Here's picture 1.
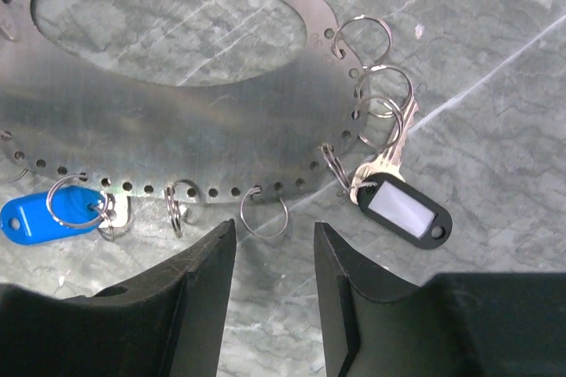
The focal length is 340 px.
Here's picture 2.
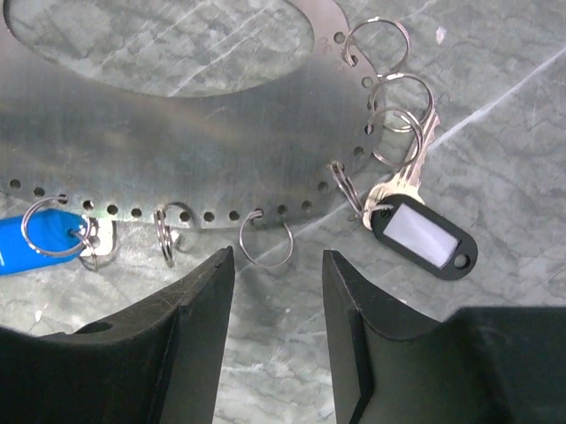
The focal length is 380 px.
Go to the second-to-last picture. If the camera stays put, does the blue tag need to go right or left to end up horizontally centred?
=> right
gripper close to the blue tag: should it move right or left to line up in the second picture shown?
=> left
